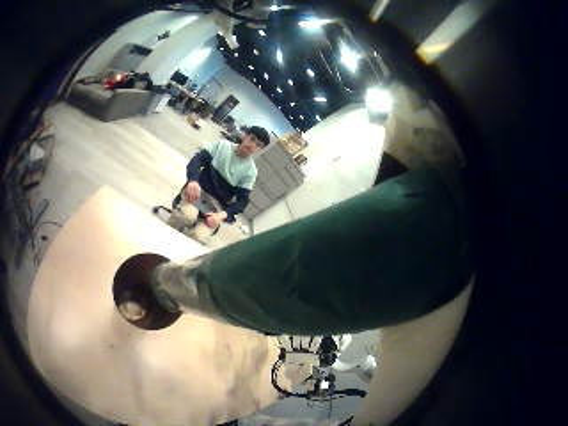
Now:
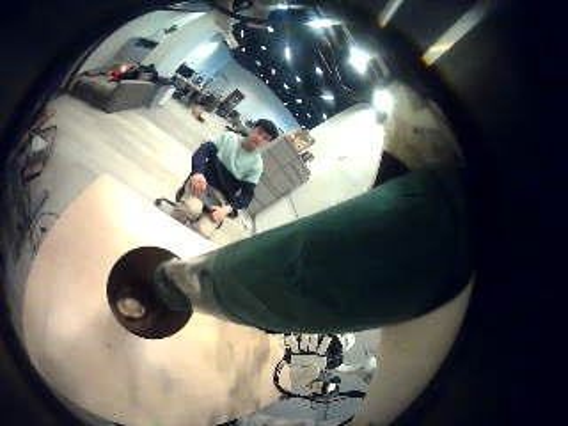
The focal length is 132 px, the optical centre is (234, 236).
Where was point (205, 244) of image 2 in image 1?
[201, 250]
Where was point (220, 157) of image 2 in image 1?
[215, 164]
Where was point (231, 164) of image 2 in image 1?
[226, 171]
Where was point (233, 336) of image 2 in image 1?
[231, 336]
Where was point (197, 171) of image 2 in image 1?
[193, 179]
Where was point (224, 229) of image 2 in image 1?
[220, 235]
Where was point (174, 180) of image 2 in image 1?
[172, 188]
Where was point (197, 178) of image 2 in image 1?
[192, 186]
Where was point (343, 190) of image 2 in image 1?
[338, 191]
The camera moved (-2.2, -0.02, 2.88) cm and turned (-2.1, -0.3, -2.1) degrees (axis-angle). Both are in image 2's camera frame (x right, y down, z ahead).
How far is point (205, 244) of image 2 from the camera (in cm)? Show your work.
Same point in image 1: (201, 250)
Lens distortion: small
Without the rotation = (201, 250) rotated by (2.1, 0.3, 2.1) degrees = (201, 244)
Parallax in x = 201 - 205 = -4 px, too small to triangulate
Depth by eye ~ 56.5 cm
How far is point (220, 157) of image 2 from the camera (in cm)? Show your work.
Same point in image 1: (215, 164)
Lens distortion: too large to triangulate
Depth by eye ~ 96.8 cm
